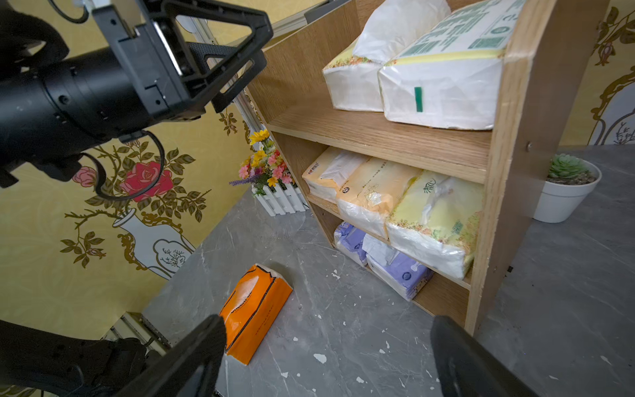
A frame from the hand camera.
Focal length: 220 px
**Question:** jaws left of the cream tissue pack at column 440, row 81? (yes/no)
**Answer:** yes

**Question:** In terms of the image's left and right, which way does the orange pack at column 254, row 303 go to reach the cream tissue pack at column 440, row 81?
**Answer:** right

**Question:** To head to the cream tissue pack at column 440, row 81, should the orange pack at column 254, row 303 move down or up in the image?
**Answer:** up

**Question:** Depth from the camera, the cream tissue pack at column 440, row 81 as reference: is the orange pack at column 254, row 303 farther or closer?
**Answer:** farther

